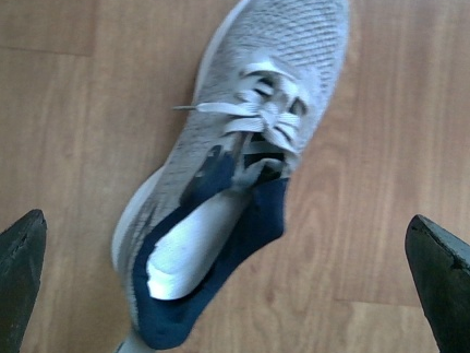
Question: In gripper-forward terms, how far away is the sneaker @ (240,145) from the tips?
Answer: Approx. 13.2 cm.

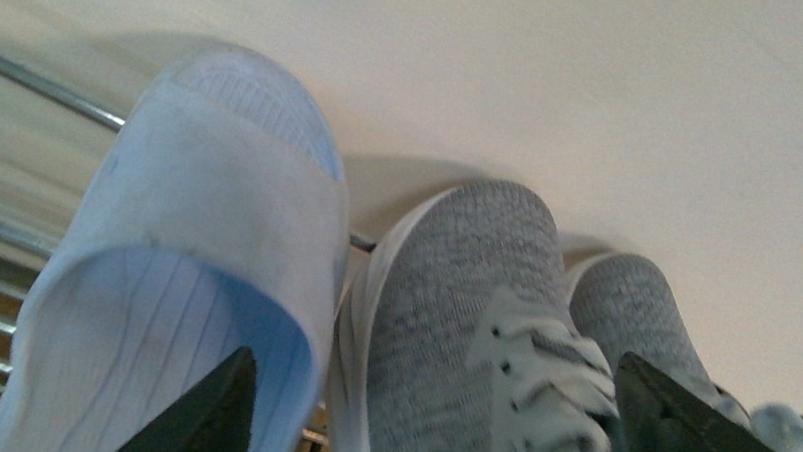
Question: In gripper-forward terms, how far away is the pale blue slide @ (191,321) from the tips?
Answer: Approx. 4.5 cm.

